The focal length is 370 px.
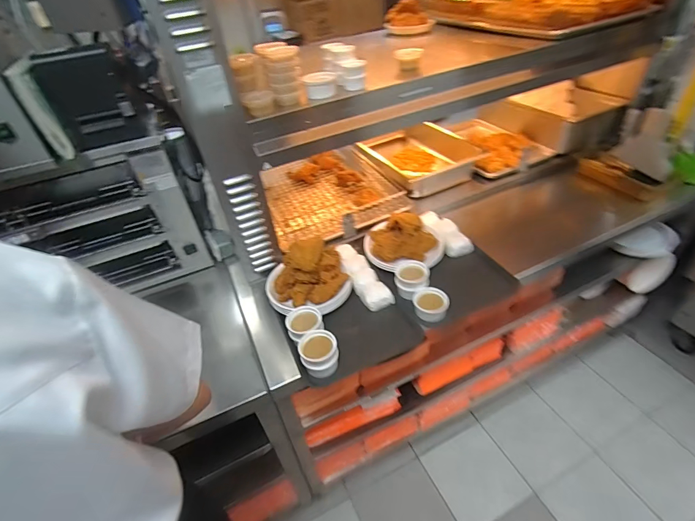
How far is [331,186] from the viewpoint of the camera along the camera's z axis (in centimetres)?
134.5

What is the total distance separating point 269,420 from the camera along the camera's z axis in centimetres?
86.4

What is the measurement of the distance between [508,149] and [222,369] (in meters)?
1.289

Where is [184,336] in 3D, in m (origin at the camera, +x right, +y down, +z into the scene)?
(-0.215, 0.101, 0.486)

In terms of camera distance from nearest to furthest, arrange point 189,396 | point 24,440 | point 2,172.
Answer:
point 24,440
point 189,396
point 2,172

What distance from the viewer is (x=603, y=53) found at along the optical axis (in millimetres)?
1274

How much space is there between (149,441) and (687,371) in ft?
6.745

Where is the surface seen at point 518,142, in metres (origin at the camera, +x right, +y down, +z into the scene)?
(0.639, -0.442, 1.377)

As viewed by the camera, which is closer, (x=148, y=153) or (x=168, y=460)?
(x=168, y=460)

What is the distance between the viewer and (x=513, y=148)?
1.375 m

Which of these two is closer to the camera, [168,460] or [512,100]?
[168,460]

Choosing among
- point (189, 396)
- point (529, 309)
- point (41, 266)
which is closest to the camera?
point (41, 266)

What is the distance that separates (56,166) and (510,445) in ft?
5.356

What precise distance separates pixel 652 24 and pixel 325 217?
4.003 feet

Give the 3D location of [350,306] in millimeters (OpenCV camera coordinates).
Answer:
(7, 117, 946)

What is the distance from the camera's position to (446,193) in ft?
4.192

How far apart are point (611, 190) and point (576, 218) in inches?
5.72

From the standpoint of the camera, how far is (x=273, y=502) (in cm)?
116.1

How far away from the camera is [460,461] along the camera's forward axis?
1.354 m

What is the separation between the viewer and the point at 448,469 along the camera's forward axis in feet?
4.401

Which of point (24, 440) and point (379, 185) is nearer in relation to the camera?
point (24, 440)

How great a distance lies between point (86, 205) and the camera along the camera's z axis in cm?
90.3

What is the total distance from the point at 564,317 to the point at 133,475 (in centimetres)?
136.1
